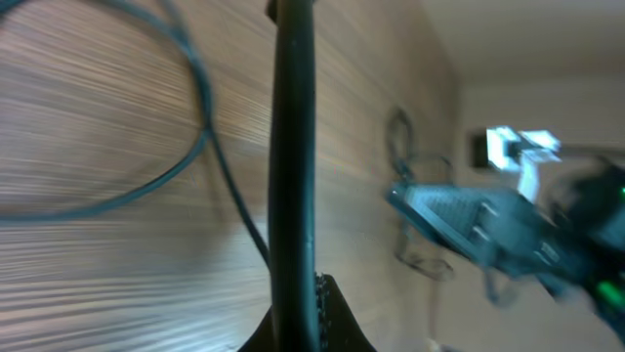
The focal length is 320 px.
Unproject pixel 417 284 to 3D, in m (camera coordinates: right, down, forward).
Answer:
(0.253, 0.259, 0.766)

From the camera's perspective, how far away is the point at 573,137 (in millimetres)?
815

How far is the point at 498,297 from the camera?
860mm

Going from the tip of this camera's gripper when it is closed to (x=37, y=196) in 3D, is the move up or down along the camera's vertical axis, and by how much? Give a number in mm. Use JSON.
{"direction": "up", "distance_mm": 23}

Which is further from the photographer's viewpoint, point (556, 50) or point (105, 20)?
point (556, 50)

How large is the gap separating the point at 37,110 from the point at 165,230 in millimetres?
111

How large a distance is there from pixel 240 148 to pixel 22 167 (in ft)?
0.510

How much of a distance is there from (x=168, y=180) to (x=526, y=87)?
1.004m

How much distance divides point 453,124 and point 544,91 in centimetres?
25.2

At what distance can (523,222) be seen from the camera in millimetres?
259

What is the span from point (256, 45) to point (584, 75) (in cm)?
91.9

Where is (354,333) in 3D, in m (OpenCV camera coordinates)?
(0.008, 0.030, 0.060)

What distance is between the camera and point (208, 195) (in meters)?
0.272

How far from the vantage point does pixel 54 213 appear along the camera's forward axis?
187 millimetres

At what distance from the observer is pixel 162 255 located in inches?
9.58

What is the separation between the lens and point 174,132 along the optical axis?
9.55 inches

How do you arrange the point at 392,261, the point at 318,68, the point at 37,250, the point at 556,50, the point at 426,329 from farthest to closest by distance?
1. the point at 426,329
2. the point at 556,50
3. the point at 392,261
4. the point at 318,68
5. the point at 37,250

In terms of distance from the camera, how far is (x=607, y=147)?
775 millimetres

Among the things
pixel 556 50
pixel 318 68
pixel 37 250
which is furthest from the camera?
pixel 556 50

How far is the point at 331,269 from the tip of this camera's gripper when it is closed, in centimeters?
36.3

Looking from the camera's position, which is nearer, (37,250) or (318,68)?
(37,250)

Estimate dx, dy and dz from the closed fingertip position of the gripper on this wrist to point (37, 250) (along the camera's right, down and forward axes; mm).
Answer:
(-159, 9, 86)

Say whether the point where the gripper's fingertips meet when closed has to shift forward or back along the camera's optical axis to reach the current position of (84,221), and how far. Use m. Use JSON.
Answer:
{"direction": "forward", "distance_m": 0.104}

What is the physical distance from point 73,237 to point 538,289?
989 mm

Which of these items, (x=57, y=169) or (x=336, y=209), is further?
(x=336, y=209)

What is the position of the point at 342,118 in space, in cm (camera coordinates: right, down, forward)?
(4.0, -8.0, 43.4)

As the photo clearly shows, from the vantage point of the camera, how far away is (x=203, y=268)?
274 mm
